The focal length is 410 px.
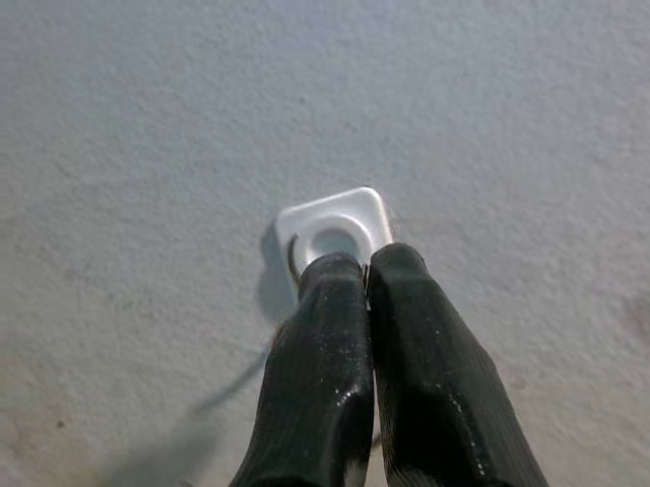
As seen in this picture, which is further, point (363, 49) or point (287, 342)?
point (363, 49)

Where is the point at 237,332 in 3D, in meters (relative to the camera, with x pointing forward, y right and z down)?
(0.171, -0.036, 0.039)

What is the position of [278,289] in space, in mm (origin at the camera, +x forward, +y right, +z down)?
(165, -18, 21)

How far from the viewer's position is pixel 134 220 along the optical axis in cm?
18.1

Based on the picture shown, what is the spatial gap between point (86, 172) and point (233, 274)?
84mm

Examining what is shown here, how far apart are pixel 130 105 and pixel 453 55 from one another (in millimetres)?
134

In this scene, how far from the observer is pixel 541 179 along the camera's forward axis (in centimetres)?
13.9

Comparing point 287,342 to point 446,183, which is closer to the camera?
point 287,342

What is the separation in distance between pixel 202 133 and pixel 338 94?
0.059 metres

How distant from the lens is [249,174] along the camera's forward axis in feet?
0.544

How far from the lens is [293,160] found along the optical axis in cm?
16.0

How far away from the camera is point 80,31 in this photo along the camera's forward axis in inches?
7.16

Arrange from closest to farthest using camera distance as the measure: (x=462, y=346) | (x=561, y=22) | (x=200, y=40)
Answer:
(x=462, y=346)
(x=561, y=22)
(x=200, y=40)

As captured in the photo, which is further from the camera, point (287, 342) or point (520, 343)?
point (520, 343)

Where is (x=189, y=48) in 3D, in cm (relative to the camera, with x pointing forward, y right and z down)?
(16.9, -5.6, -7.9)

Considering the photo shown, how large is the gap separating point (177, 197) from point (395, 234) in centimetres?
9.3

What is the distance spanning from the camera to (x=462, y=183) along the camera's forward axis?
145 millimetres

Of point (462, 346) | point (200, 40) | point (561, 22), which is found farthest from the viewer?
point (200, 40)

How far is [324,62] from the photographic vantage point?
0.155m

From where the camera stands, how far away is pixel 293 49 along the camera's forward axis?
15.8 centimetres

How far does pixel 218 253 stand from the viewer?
0.562ft

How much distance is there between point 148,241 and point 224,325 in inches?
1.97

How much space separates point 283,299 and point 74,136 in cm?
12.2
